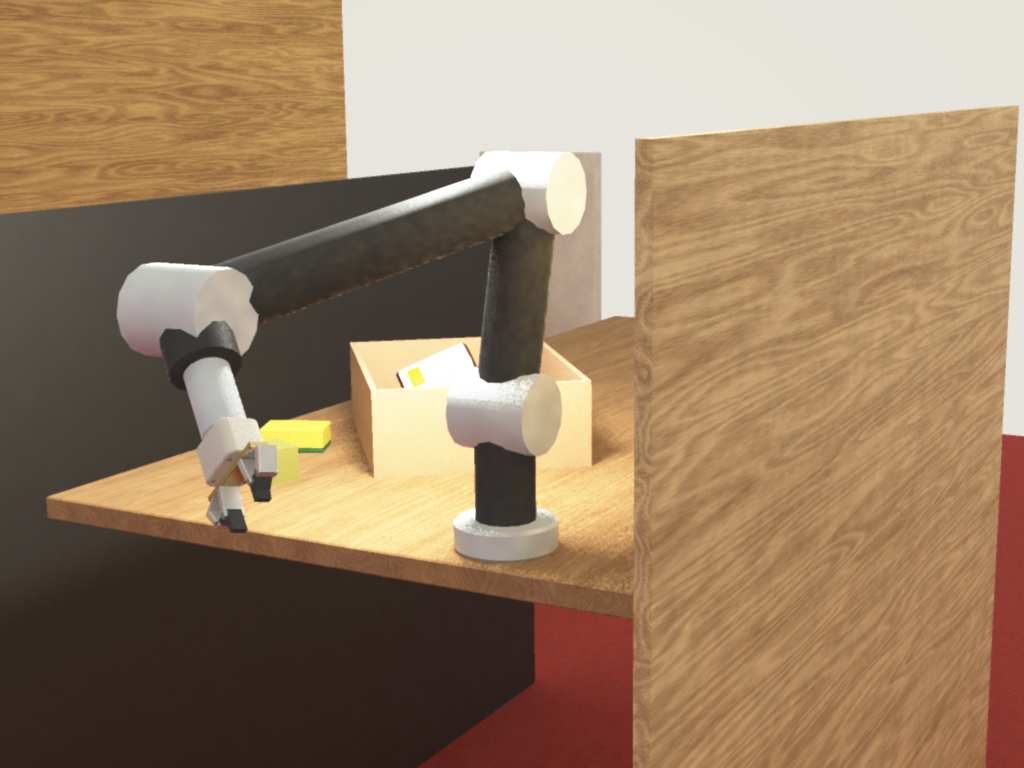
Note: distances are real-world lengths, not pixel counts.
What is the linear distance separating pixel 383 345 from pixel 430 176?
0.810m

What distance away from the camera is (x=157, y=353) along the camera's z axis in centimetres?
146.2

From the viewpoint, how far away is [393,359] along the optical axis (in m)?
2.419

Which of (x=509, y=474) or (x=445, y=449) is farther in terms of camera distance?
(x=445, y=449)

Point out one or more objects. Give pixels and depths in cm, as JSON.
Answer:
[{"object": "sponge", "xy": [300, 434], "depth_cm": 218.9}]

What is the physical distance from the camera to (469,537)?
1.686 m

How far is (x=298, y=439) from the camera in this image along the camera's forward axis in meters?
2.191

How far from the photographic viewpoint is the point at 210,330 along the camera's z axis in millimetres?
1415

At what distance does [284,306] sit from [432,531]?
0.415 meters

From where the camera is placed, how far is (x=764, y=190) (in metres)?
1.744

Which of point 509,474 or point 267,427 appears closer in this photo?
point 509,474

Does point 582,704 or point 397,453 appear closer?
point 397,453

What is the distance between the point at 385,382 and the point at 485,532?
785 mm

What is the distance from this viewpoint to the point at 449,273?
323.0 centimetres

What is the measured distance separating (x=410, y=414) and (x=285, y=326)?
77.6cm

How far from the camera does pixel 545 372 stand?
2.350 metres

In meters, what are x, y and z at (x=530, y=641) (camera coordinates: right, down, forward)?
(0.045, 0.628, 3.704)

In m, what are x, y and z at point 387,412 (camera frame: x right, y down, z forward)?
(-0.167, 0.038, 2.033)
